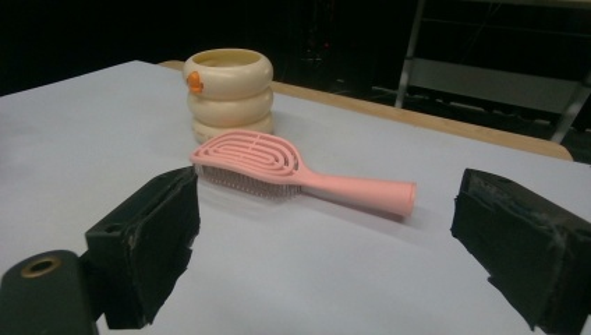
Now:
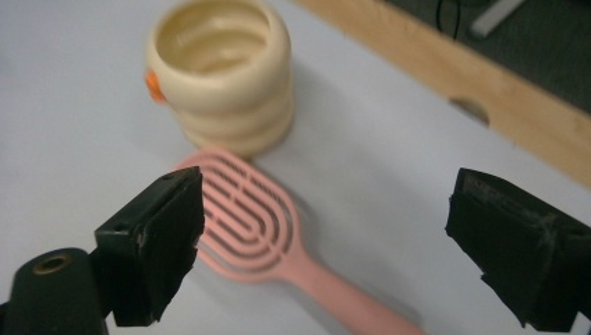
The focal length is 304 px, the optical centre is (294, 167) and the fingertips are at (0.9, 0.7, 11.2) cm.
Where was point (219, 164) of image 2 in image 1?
[235, 135]
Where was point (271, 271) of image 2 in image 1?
[287, 176]
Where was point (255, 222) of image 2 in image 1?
[271, 156]
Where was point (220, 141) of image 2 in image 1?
[229, 128]
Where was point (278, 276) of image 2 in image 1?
[294, 179]
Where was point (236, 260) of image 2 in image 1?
[263, 171]
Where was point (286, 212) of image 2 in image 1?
[291, 150]
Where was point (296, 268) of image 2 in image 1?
[305, 176]
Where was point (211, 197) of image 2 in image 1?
[234, 149]
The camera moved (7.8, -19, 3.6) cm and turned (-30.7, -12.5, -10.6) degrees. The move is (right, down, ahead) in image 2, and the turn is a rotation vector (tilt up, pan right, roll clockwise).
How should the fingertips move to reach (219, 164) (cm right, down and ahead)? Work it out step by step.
In image 1: (235, 135)
Lens distortion: small
Without the rotation = (235, 135) rotated by (30.7, 12.5, 10.6) degrees = (324, -64)
Shift in y = -64 - 164 = -228 px
Pixels from centre = -64 - 167 = -231 px
Depth = (focal length * move down - pixels from centre * move ahead) / shift = (304 * (-19) - (-231) * 3.6) / (-228) = (-5776 - (-831.6)) / (-228) = -4944.4 / (-228) = 21.7 cm
Right of the camera = (x - centre x) * depth / focal length = (219 - 294) * 21.7 / 304 = -5.4 cm
Down from the camera = (y - centre y) * depth / focal length = (164 - 167) * 21.7 / 304 = -0.2 cm
From the fingertips = (right, down, depth) - fingertips = (-5.4, -0.2, 21.7) - (0.9, 0.7, 11.2) = (-6.3, -0.9, 10.5) cm
Would closing now pinch that exact spot? no
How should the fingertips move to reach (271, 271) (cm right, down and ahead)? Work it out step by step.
In image 1: (287, 176)
Lens distortion: small
Without the rotation = (287, 176) rotated by (30.7, 12.5, 10.6) degrees = (375, 2)
Shift in y = 2 - 271 = -269 px
Pixels from centre = 2 - 167 = -165 px
Depth = (focal length * move down - pixels from centre * move ahead) / shift = (304 * (-19) - (-165) * 3.6) / (-269) = (-5776 - (-594)) / (-269) = -5182 / (-269) = 19.3 cm
Right of the camera = (x - centre x) * depth / focal length = (271 - 294) * 19.3 / 304 = -1.5 cm
Down from the camera = (y - centre y) * depth / focal length = (271 - 167) * 19.3 / 304 = 6.6 cm
From the fingertips = (right, down, depth) - fingertips = (-1.5, 6.6, 19.3) - (0.9, 0.7, 11.2) = (-2.4, 5.9, 8.1) cm
Would closing now pinch that exact spot? no
